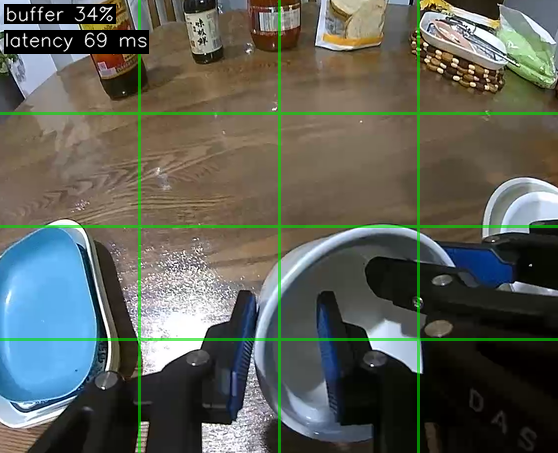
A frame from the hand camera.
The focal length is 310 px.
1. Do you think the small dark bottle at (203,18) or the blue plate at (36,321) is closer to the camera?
The blue plate is the nearer one.
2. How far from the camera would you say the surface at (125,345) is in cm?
Maybe 17.8 centimetres.
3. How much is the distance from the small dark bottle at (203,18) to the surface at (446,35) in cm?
They're about 33.5 centimetres apart.
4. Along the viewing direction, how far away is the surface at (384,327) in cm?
Estimated at 13.5 centimetres.
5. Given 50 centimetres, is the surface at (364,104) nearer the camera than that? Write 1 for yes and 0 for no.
1
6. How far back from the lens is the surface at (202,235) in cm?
It's 22.3 centimetres away.
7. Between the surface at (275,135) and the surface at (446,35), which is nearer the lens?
The surface at (275,135) is closer to the camera.
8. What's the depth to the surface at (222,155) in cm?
Looks like 26.7 centimetres.
